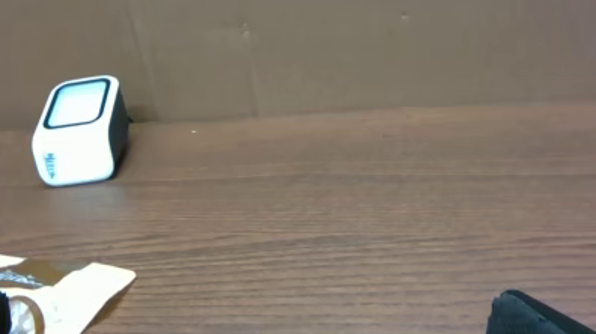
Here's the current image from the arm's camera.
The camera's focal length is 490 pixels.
[request] Lateral offset direction of the pale printed packet at (59, 295) relative to the TCP: left or right?
[reply] left
[request] Would the gripper still be short of the pale printed packet at (59, 295) after advancing 0.4 m in the direction it points?
[reply] no
